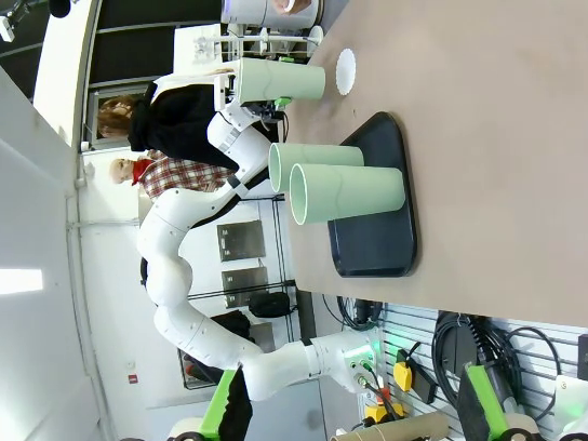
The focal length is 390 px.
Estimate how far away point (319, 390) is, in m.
4.543
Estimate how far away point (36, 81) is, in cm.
299.6
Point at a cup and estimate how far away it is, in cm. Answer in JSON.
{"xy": [325, 194], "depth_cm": 51.3}
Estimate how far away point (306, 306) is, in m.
4.416
